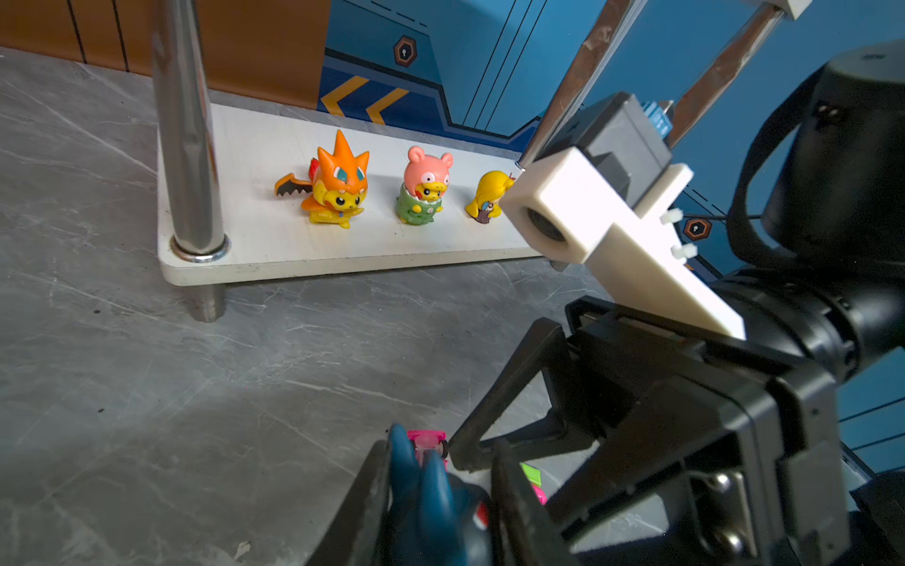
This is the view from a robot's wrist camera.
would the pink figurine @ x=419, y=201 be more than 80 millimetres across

no

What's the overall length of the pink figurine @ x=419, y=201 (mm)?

approximately 60 millimetres

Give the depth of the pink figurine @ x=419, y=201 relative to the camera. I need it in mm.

approximately 285 millimetres

